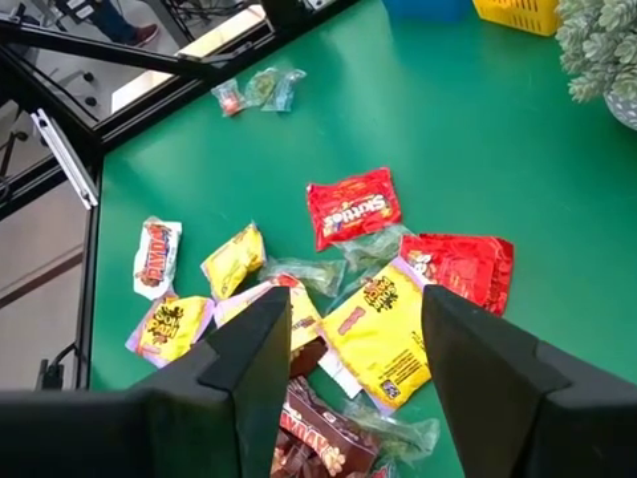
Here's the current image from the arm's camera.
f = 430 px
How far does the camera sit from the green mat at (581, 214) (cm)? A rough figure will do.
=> 32 centimetres
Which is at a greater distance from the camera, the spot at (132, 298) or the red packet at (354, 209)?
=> the spot at (132, 298)
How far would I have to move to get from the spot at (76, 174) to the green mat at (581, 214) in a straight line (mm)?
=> 595 millimetres
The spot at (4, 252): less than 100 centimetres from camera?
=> no
